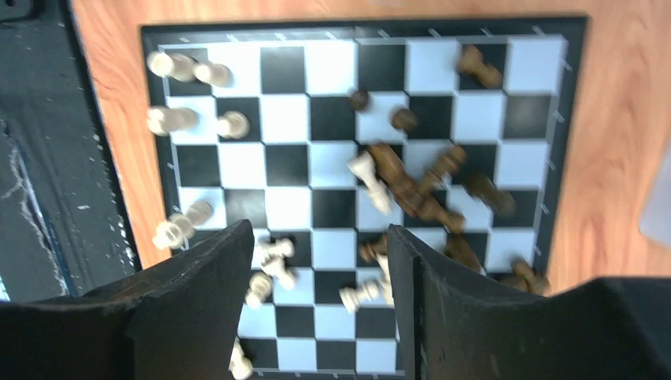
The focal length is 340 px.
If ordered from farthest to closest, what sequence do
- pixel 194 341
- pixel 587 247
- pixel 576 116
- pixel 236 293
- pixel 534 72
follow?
pixel 587 247 > pixel 576 116 > pixel 534 72 > pixel 236 293 > pixel 194 341

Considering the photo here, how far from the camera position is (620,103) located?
231 millimetres

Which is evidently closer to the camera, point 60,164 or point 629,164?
point 629,164

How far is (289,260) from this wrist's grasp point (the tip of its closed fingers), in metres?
0.115

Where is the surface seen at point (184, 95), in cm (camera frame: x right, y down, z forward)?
(-9.9, -6.2, 22.8)

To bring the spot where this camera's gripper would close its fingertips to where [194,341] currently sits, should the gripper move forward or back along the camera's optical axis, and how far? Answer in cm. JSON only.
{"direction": "back", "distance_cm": 6.3}

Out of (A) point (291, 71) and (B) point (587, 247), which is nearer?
(A) point (291, 71)

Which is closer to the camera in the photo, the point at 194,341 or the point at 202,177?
the point at 194,341

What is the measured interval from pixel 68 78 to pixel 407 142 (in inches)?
9.75

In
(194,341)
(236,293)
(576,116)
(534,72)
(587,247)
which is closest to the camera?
(194,341)

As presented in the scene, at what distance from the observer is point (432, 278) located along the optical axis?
0.273 feet

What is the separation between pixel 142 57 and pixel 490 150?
9.84 inches

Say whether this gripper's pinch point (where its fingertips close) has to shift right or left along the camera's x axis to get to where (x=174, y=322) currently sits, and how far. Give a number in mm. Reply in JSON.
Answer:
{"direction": "left", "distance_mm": 29}

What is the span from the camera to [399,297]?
11.6cm

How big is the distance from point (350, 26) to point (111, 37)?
0.551 feet

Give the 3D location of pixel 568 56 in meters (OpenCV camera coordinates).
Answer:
(0.148, -0.082, 0.211)

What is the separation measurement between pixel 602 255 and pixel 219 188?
11.62 inches

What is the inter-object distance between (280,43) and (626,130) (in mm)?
245

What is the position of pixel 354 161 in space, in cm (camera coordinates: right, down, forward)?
(1.5, -1.8, 23.4)

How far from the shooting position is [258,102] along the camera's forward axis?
0.743 ft

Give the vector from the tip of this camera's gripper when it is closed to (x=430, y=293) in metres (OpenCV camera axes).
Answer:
(0.029, 0.007, -0.069)

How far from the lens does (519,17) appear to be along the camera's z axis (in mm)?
208

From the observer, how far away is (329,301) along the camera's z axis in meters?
0.263

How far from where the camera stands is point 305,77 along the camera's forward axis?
221 millimetres

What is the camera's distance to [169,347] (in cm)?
7.3

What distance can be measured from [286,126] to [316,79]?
0.120ft

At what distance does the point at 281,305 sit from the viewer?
266 mm
